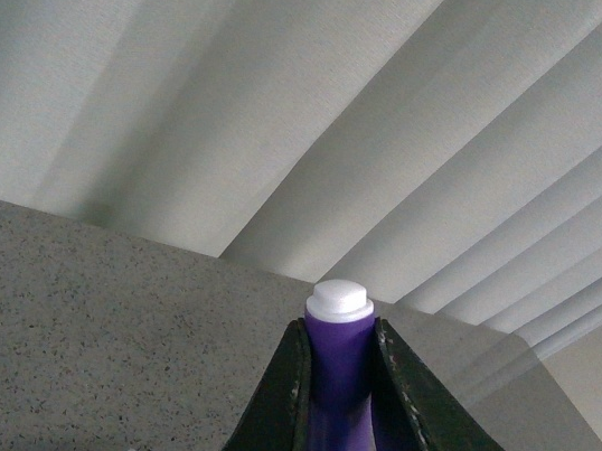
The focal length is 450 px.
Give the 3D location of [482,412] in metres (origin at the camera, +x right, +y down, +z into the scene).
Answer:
(0.239, 0.245, 0.576)

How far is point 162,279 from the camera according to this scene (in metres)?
0.355

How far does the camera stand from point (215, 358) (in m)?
0.332

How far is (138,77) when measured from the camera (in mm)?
288

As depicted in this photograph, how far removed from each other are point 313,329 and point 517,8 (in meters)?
0.370

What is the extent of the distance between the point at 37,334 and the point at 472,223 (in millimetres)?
463

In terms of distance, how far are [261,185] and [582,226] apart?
1.724 ft

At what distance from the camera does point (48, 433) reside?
0.718ft

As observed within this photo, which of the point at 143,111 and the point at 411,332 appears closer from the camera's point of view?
the point at 143,111

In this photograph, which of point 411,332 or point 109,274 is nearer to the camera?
point 109,274

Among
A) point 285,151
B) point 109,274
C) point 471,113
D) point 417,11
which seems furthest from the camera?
point 471,113

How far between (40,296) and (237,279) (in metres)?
0.183

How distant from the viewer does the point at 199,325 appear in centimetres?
34.7

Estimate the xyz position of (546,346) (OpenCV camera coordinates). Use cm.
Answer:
(56.1, 27.6, 101.2)

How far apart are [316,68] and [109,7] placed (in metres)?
0.139

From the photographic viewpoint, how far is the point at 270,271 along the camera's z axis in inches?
19.29

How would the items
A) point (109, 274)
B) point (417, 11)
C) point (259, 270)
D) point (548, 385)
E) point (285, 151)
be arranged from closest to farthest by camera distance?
point (417, 11)
point (109, 274)
point (285, 151)
point (259, 270)
point (548, 385)

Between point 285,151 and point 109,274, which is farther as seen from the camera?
point 285,151

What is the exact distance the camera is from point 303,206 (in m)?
0.454

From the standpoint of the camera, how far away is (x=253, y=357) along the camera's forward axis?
1.185 feet

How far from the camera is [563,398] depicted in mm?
844

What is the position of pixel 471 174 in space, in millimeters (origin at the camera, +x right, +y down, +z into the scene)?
(186, -56, 491)

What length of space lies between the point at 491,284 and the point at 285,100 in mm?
539
